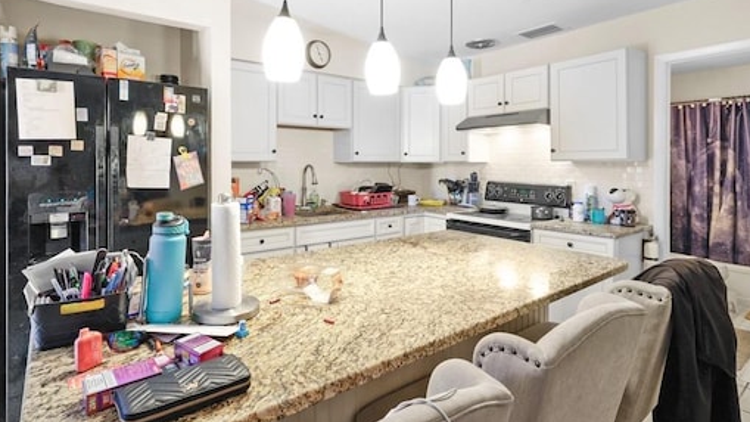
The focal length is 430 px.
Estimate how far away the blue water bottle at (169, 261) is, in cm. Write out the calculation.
Edges: (170, 211), (161, 324)
Physical span across the line of sight: about 28.9 cm
Apparent span = sqrt((170 - 161)^2 + (324 - 211)^2) = 113 px
Depth = focal length * physical span / apparent span = 430 * 28.9 / 113 = 110.0 cm
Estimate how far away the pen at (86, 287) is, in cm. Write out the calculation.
Edges: (89, 271), (84, 299)
Physical span across the line of sight: about 7.0 cm
Apparent span = sqrt((89 - 84)^2 + (299 - 271)^2) = 28 px
Depth = focal length * physical span / apparent span = 430 * 7.0 / 28 = 107.5 cm
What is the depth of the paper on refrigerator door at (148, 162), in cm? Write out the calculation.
Edges: (148, 135), (148, 189)
Physical span across the line of sight: about 30.6 cm
Apparent span = 189 - 135 = 54 px
Depth = focal length * physical span / apparent span = 430 * 30.6 / 54 = 243.7 cm
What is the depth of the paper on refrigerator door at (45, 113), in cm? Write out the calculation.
Edges: (45, 78), (45, 140)
Physical span across the line of sight: about 31.2 cm
Apparent span = 140 - 78 = 62 px
Depth = focal length * physical span / apparent span = 430 * 31.2 / 62 = 216.4 cm
